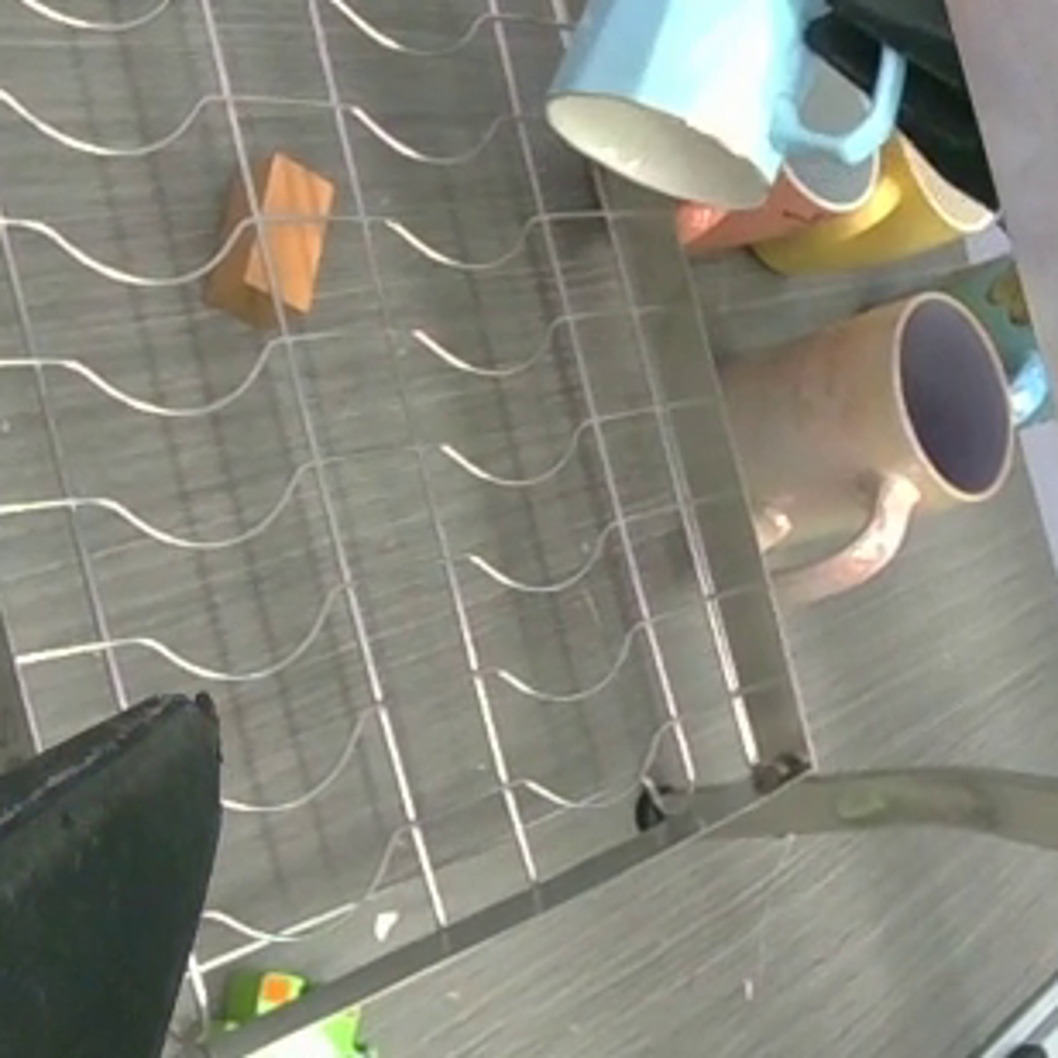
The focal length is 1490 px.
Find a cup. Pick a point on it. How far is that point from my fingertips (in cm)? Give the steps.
Where the fingertips would meet: at (651, 716), depth ~ 14.9 cm
Cup: at (874, 407), depth ~ 57.6 cm
Ahead = object depth - fingertip depth = 57.6 - 14.9 = 42.7 cm
Right of the fingertips ~ 7.9 cm
Down from the fingertips ~ -6.9 cm
Distance = sqrt(ahead**2 + right**2 + down**2) = sqrt(42.7**2 + 7.9**2 + (-6.9)**2) = 44.0 cm
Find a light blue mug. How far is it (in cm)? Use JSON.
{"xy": [681, 80], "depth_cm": 46.1}
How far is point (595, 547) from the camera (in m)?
0.598
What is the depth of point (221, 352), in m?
0.487
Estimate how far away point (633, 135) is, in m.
0.498
